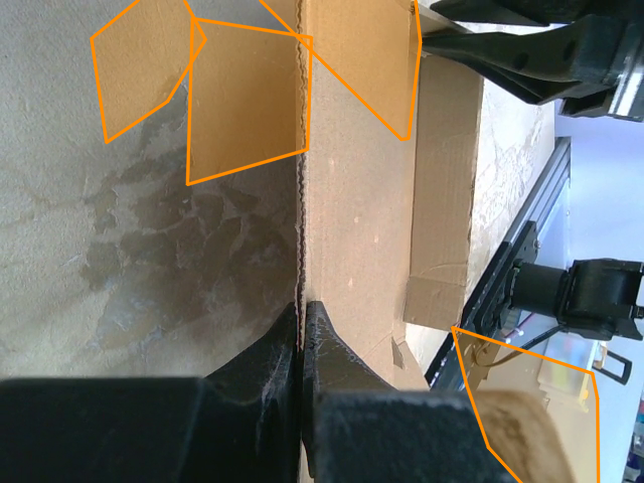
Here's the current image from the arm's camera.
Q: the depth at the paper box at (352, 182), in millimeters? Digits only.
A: 194
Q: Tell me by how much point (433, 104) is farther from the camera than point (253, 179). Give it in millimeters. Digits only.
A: 69
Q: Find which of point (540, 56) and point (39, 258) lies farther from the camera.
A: point (540, 56)
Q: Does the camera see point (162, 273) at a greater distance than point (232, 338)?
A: no
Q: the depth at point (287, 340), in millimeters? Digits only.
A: 102
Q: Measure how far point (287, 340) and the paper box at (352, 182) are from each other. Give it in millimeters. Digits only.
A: 110
